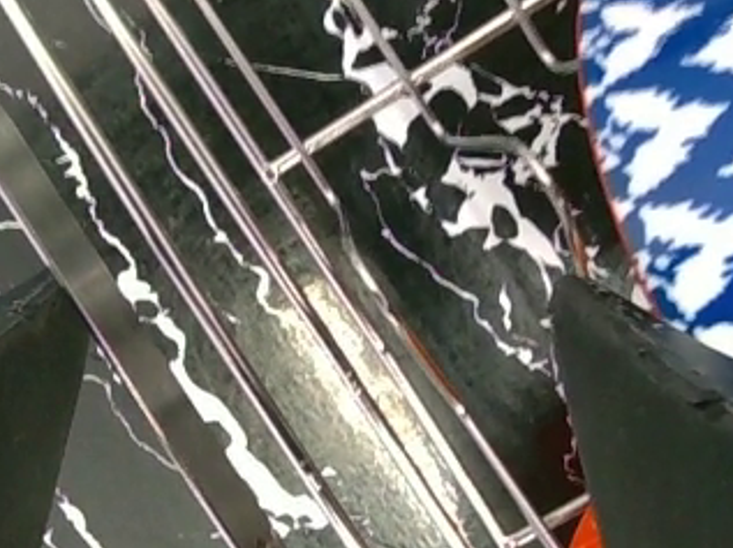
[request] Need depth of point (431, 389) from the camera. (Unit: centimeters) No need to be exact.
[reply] 25
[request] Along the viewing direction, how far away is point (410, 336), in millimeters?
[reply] 247
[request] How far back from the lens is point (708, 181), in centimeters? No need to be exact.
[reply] 12
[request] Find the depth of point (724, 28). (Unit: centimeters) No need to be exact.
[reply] 12
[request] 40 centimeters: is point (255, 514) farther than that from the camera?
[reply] no
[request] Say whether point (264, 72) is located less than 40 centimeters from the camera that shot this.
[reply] yes
